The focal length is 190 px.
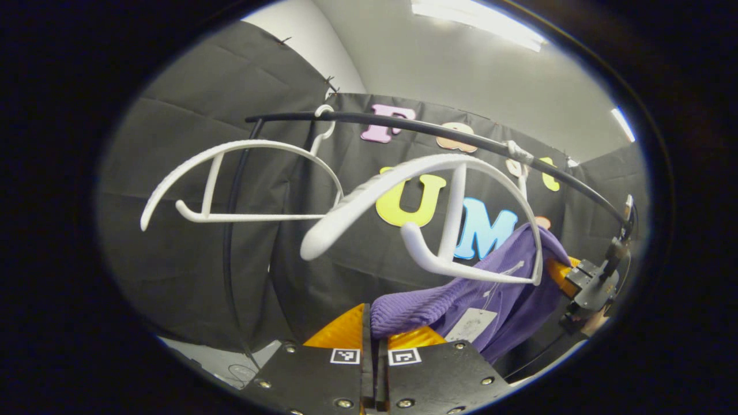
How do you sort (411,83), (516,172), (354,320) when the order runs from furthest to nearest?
(411,83), (516,172), (354,320)

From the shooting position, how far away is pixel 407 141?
3.327 feet

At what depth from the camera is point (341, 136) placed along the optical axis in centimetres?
106.0

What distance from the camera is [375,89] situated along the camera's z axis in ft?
8.165

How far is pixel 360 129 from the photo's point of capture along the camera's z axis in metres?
1.063

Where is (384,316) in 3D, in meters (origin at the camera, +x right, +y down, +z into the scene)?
(0.011, 0.080, 0.103)

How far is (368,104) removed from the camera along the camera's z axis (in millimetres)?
1103

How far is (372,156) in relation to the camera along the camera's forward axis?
102.3 cm

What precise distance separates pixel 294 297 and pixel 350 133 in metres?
1.165

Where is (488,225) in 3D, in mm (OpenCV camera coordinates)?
(606, 87, 788)

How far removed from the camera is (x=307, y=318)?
0.848 m

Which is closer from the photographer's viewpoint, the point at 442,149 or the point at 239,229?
the point at 239,229

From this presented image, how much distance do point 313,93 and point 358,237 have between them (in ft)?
3.904

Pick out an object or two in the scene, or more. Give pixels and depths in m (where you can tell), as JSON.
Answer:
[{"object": "black rail", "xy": [403, 123], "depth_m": 0.229}, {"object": "garment", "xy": [496, 294]}]

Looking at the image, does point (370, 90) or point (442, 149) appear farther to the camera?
point (370, 90)

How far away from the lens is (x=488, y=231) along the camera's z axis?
778mm

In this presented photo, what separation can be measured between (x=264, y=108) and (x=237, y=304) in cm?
123.0

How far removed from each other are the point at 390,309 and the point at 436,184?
90.6cm
